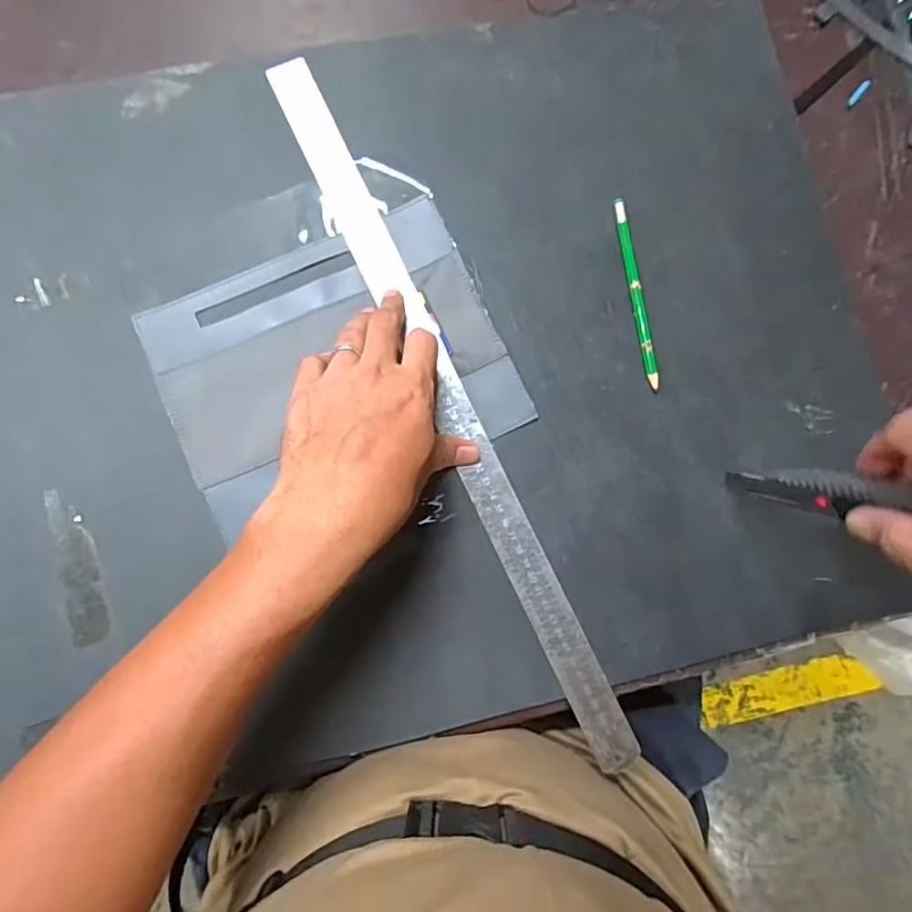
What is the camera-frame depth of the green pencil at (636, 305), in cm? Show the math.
Edges: (617, 198), (655, 392)
True span across the line of sight ≈ 13.8 cm
Span in the image = √((655 - 617)² + (392 - 198)²) = 198 px
Focal length ≈ 570 px
Distance from the camera = focal length × true span / span in the image = 570 × 13.8 / 198 = 39.7 cm
